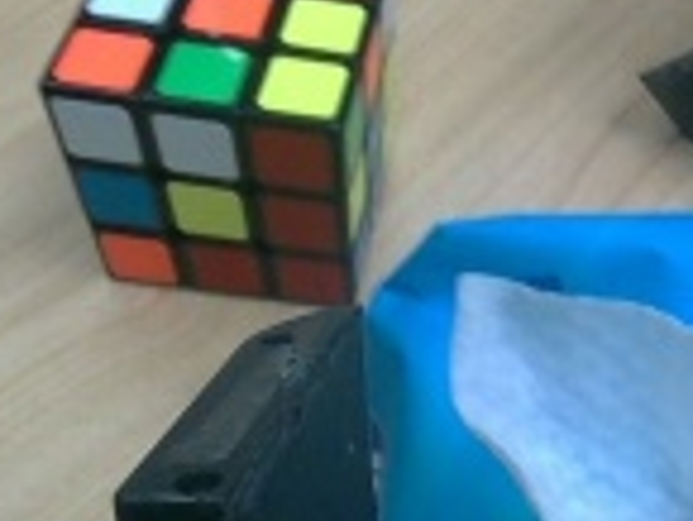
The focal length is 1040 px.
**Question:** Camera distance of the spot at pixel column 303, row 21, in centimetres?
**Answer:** That's 21 cm.

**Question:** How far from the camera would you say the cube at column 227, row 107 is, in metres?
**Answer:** That's 0.20 m.

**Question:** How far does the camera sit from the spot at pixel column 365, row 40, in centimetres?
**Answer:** Around 21 cm.

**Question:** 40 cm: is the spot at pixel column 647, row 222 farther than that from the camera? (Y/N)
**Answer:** N

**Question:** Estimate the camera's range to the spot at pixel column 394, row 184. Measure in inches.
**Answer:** Somewhere near 10 in.

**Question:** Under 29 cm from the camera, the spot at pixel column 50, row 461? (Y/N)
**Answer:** Y

